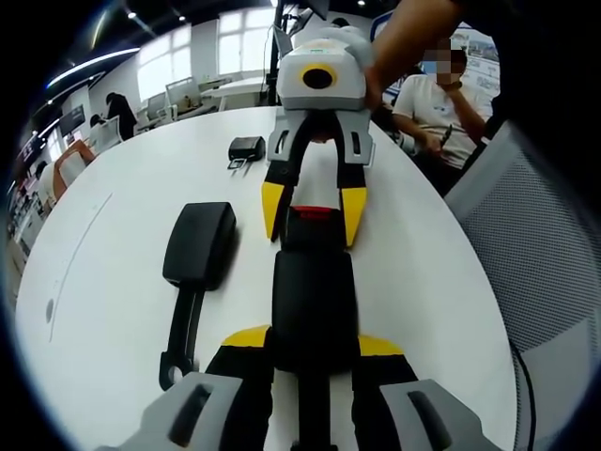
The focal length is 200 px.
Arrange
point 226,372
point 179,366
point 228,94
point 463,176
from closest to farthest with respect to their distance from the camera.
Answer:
point 226,372, point 179,366, point 463,176, point 228,94

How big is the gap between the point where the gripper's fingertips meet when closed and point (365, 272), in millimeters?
70

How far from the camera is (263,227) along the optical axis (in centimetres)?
18.3

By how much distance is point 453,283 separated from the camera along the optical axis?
15.3cm

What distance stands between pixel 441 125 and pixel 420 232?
2.794 feet

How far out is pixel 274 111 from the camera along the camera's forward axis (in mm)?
484

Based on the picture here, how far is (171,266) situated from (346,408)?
160mm

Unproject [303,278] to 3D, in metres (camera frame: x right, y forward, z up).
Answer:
(-0.003, 0.113, -0.021)

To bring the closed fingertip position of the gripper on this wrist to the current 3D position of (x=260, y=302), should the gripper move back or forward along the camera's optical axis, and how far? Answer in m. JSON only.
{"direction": "forward", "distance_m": 0.021}

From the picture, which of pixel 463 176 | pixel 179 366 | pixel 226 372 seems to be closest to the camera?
pixel 226 372

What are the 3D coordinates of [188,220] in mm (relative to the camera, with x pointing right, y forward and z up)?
(-102, 145, 19)

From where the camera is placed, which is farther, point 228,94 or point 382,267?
point 228,94

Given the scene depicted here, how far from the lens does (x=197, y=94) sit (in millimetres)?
1677

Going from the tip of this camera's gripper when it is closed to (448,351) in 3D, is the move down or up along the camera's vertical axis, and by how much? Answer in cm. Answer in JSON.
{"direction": "down", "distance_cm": 2.8}

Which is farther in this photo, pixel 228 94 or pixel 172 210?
pixel 228 94

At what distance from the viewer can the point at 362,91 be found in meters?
0.13

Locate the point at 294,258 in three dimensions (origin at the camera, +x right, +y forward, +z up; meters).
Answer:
(-0.009, 0.121, -0.010)

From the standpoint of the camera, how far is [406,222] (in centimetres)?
20.2

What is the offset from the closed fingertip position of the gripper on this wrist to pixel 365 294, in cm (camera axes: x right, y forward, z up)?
(4.0, 3.0, 1.9)

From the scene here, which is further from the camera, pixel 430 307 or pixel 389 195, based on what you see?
pixel 389 195

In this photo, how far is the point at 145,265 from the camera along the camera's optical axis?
145 millimetres

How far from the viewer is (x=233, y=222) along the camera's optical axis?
6.59 inches

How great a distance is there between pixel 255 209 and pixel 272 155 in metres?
0.06

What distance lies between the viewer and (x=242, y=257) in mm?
160

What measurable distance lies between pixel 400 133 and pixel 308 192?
87.2 centimetres

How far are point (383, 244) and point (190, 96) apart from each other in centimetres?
276.8

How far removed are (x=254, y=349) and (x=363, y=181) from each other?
0.14 m
